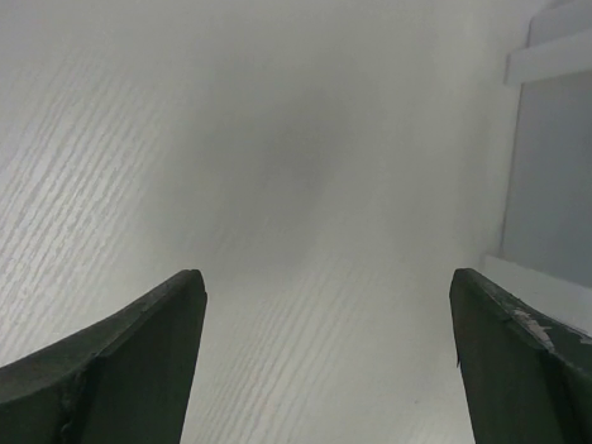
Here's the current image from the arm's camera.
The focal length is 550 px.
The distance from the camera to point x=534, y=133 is 22.3 centimetres.
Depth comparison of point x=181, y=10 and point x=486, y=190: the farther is point x=486, y=190.
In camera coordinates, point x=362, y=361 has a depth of 23.9 centimetres.
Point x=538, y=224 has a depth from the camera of 21.6 centimetres.
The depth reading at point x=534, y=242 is 21.7 centimetres.
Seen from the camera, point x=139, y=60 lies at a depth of 20.7 centimetres.
